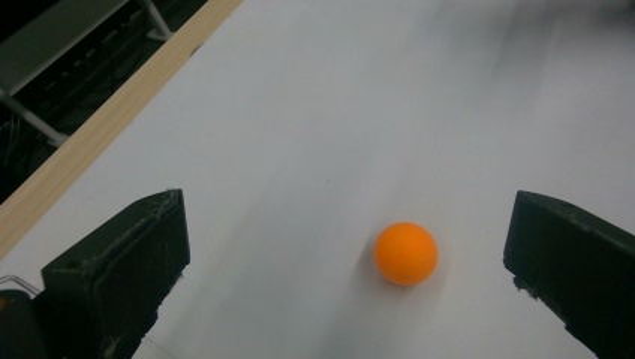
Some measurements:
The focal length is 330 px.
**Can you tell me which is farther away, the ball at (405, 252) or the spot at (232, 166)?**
spot at (232, 166)

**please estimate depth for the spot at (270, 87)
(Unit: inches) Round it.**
14

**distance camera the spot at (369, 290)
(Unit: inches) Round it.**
9

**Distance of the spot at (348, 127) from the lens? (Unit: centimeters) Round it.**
31

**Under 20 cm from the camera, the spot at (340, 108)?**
no

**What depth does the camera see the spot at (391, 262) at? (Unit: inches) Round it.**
8

